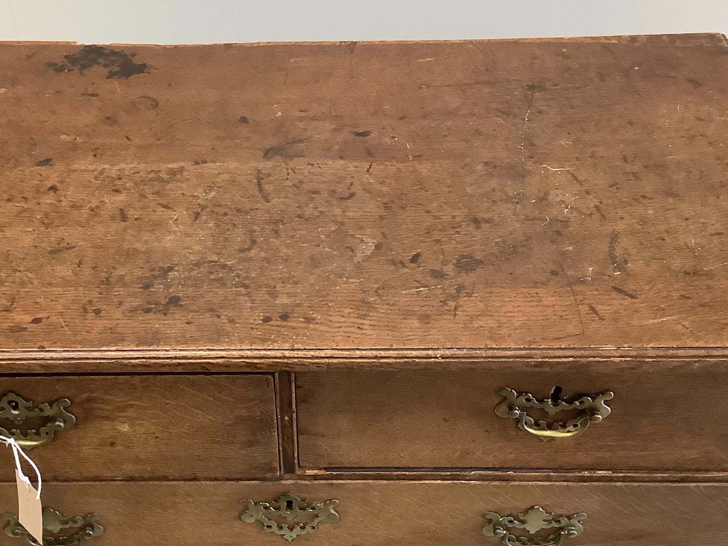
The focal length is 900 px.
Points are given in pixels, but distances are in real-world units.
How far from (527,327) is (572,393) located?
0.11m

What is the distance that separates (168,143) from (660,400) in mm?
672

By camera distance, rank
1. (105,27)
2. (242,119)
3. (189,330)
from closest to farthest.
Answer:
1. (189,330)
2. (242,119)
3. (105,27)

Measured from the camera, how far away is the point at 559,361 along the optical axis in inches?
36.5

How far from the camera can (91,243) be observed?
103cm

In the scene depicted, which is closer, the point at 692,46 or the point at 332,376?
the point at 332,376

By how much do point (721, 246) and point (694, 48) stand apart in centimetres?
41

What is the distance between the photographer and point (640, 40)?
4.33 ft

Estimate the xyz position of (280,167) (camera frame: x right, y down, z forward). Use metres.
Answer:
(-0.11, -0.13, 1.13)

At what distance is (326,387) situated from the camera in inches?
38.7

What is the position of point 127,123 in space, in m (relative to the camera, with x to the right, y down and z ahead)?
(-0.32, -0.20, 1.18)

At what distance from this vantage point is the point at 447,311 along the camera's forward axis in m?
0.96

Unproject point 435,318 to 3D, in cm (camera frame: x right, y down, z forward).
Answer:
(7, 5, 95)

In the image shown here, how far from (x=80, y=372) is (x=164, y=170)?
30 centimetres

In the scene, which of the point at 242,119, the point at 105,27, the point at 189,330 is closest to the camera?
the point at 189,330

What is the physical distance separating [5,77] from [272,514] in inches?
28.0

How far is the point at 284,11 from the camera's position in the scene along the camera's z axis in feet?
4.89

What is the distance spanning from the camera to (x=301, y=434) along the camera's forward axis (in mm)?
1028

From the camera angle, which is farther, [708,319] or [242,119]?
[242,119]

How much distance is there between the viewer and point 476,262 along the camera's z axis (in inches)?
39.9

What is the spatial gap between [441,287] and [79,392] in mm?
411

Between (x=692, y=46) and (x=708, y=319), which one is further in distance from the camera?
(x=692, y=46)

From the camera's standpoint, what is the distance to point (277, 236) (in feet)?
3.42
